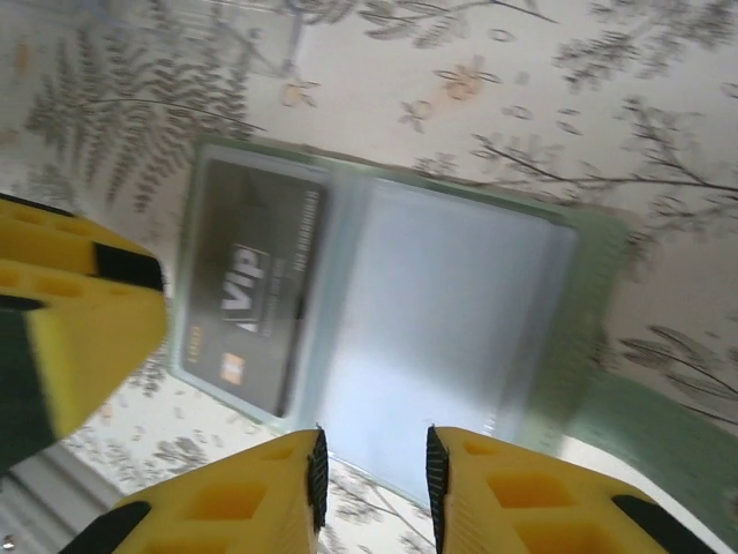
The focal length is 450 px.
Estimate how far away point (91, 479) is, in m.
0.23
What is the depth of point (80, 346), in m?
0.10
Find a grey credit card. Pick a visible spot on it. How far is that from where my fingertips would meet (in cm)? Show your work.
Where the fingertips would meet: pixel (378, 448), depth ≈ 9.3 cm
Grey credit card: pixel (260, 216), depth ≈ 16.7 cm
Ahead = object depth - fingertip depth = 16.7 - 9.3 = 7.4 cm
Right of the fingertips ≈ -4.3 cm
Down from the fingertips ≈ -5.8 cm
Straight-line distance = sqrt(ahead^2 + right^2 + down^2) = sqrt(7.4^2 + (-4.3)^2 + (-5.8)^2) = 10.3 cm
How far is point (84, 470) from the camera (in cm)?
23.7
